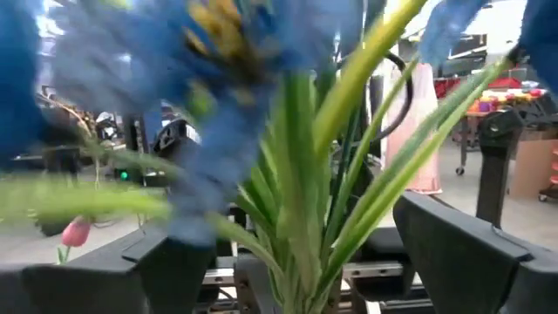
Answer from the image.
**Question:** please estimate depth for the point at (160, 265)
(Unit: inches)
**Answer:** Its depth is about 2.6 inches.

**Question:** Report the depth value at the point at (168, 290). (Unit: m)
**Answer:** Maybe 0.071 meters.

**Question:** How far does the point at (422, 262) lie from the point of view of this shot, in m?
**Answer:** About 0.089 meters from the camera.

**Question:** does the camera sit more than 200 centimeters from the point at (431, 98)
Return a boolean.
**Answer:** True

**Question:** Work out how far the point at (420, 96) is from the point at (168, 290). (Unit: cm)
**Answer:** ~396.1 centimeters

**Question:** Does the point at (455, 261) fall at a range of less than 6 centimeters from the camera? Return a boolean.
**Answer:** False

